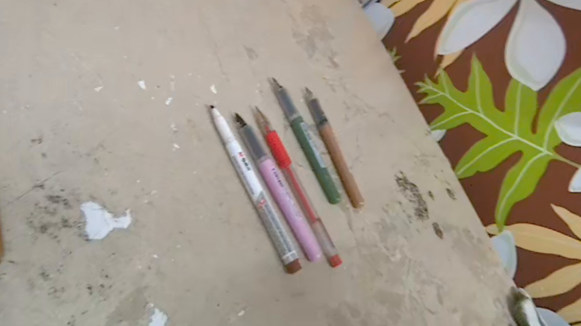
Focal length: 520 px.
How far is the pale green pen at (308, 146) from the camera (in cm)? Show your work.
Physical size ≈ 12.2 cm
Edges: (275, 79), (337, 203)
Size in the image = √((337 - 275)² + (203 - 79)²) = 139 px
Distance = focal length · physical size / size in the image = 520 · 12.2 / 139 = 45.6 cm
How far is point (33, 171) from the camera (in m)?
0.272
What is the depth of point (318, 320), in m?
0.365
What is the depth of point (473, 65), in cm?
77.0
